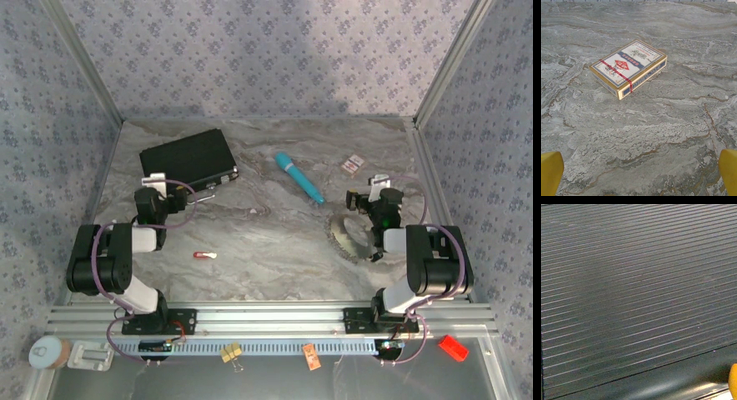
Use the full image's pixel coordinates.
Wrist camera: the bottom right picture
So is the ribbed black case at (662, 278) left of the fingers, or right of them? Easy: right.
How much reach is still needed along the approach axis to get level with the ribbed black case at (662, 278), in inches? 2.1 in or so.
